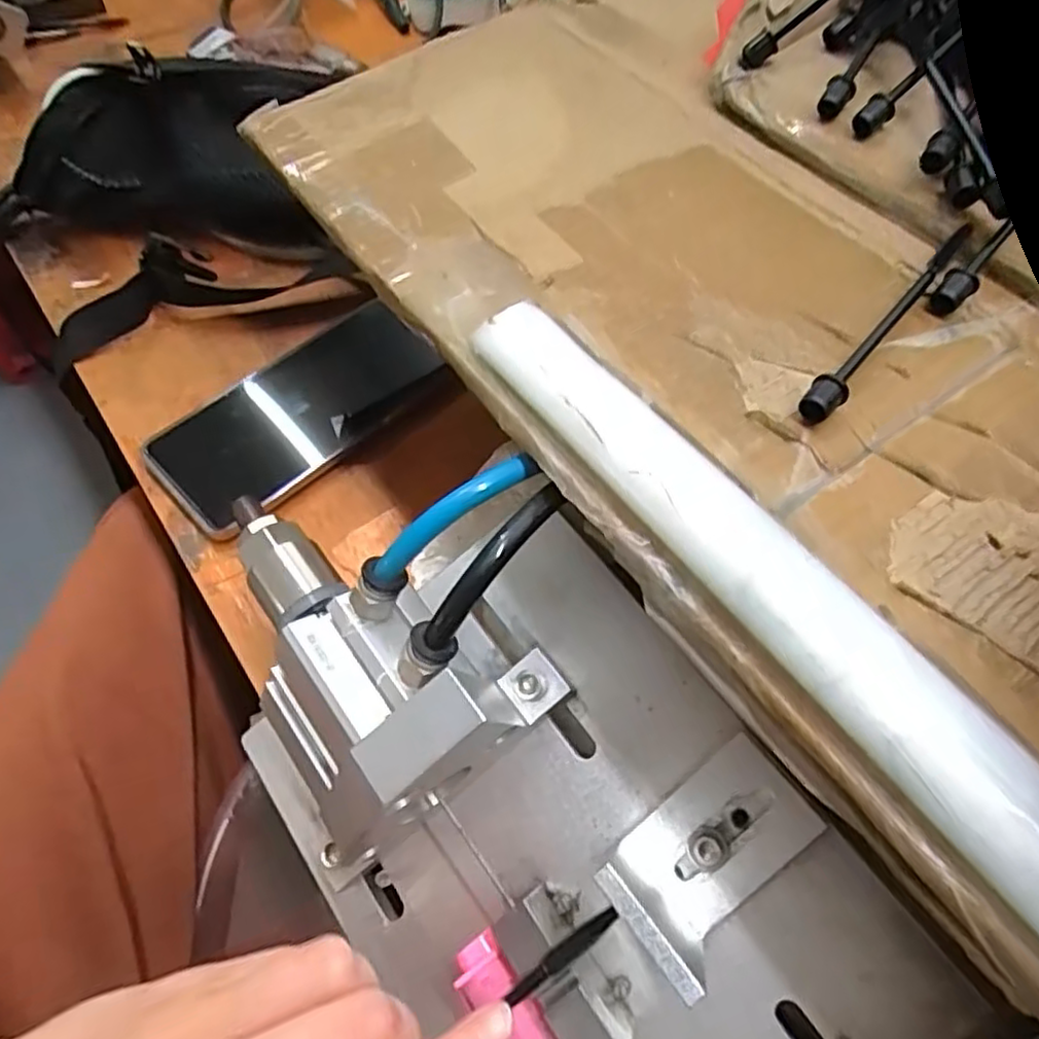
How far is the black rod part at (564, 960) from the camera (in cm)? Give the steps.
Endpoints: (507, 1005), (615, 908)
True span ≈ 4.2 cm
Span in pixels = √((615 − 507)² + (1005 − 908)²) = 145 px
Focal length ≈ 710 px
Distance = focal length × true span / span in pixels = 710 × 4.2 / 145 = 20.6 cm
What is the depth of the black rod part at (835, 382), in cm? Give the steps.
Endpoints: (971, 232), (799, 416)
True span ≈ 8.1 cm
Span in pixels = √((971 − 799)² + (416 − 232)²) = 252 px
Distance = focal length × true span / span in pixels = 710 × 8.1 / 252 = 22.8 cm
